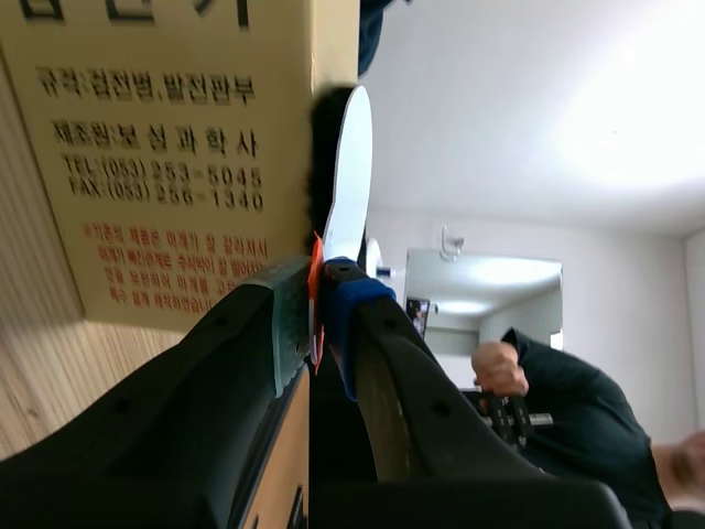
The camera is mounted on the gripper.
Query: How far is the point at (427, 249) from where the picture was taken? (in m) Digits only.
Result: 2.7
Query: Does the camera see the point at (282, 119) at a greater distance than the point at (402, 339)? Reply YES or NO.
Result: YES
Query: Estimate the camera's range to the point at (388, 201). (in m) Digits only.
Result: 2.5
